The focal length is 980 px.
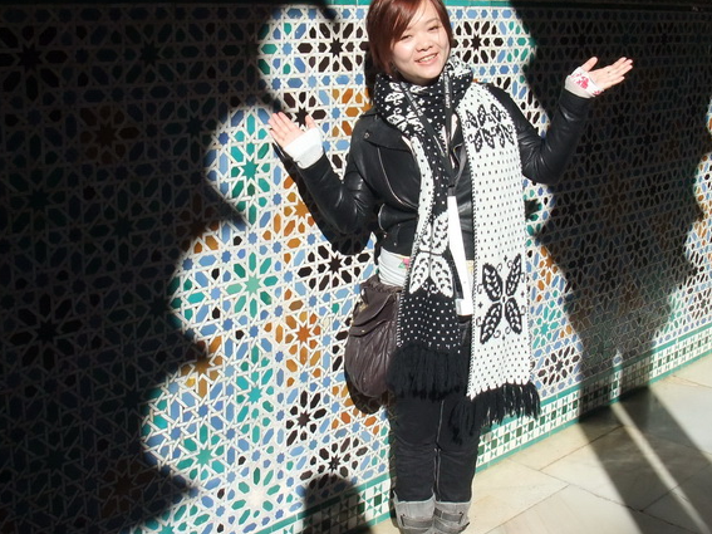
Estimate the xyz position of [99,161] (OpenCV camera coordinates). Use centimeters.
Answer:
(-50, -21, 191)

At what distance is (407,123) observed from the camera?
2.17 m

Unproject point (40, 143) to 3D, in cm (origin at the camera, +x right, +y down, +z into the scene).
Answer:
(-59, -23, 182)

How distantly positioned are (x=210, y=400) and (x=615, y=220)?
5.73 feet

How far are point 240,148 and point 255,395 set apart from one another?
0.59 metres

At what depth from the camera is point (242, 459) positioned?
7.64ft

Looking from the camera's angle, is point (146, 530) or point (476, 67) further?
point (476, 67)

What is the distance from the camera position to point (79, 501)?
80.4 inches

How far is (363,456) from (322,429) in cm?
20

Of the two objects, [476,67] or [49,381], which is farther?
[476,67]

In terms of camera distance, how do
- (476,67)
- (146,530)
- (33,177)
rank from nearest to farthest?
1. (33,177)
2. (146,530)
3. (476,67)

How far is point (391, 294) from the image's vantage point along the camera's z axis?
2306 mm

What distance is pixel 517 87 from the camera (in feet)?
9.39

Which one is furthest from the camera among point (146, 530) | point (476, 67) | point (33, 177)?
point (476, 67)

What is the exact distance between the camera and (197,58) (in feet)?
6.64

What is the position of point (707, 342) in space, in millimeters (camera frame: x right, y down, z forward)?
(1462, 312, 4085)

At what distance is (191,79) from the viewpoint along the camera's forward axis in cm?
202

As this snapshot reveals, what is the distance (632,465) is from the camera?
3103 millimetres

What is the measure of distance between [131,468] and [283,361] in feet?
1.47

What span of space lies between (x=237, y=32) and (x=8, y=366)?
32.8 inches

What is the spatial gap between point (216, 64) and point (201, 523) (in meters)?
1.04

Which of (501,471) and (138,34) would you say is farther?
(501,471)

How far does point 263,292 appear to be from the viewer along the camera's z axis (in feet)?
7.49
